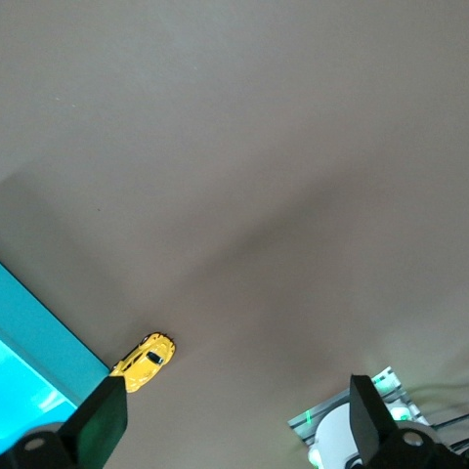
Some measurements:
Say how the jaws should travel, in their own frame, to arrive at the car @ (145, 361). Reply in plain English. The hand-frame displacement from the fingertips to the car @ (145, 361) is 0.154 m left, 0.138 m down and 0.348 m forward.
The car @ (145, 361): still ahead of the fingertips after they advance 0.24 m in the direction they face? yes
